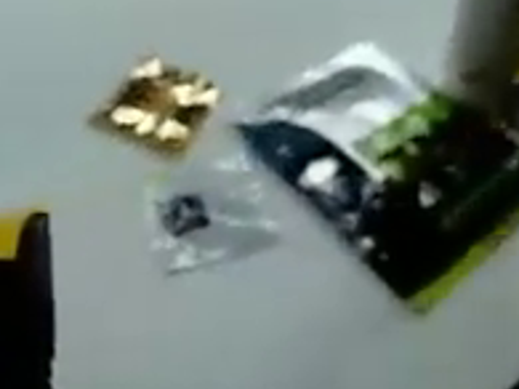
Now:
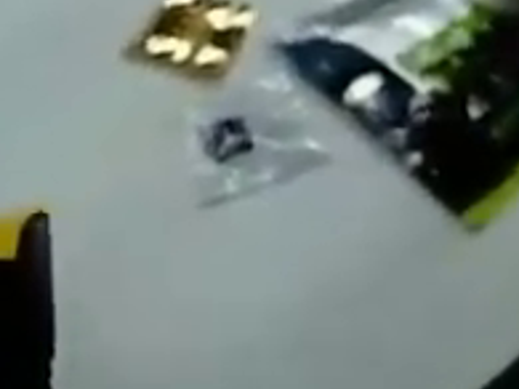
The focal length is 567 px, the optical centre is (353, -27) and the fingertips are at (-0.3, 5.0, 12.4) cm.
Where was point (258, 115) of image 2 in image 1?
[215, 194]
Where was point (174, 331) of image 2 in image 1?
out of view
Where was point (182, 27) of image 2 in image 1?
[147, 100]
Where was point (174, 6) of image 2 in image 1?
[141, 78]
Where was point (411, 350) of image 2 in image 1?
out of view
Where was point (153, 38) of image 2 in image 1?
[118, 108]
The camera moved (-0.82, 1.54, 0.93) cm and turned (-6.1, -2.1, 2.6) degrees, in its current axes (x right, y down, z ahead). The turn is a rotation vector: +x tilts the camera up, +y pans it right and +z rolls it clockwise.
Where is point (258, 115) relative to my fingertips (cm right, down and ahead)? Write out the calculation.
Same point in image 1: (215, 194)
Lens distortion: too large to triangulate
Estimated depth ≈ 27.2 cm
Right of the camera ≈ -4.7 cm
Down from the camera ≈ 7.0 cm
Offset = (right, down, depth) - fingertips = (-4.7, 7.0, 27.2) - (-0.3, 5.0, 12.4) = (-4.4, 2.0, 14.8) cm
Would the fingertips close on that exact spot? no
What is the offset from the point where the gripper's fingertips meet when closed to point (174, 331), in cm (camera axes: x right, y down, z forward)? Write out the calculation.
Same point in image 1: out of view, so can't triangulate
Estimated depth ≈ 18.1 cm
Right of the camera ≈ -7.0 cm
Down from the camera ≈ 14.0 cm
Offset = (right, down, depth) - fingertips = (-7.0, 14.0, 18.1) - (-0.3, 5.0, 12.4) = (-6.7, 9.0, 5.7) cm
Would the fingertips close on that exact spot? no
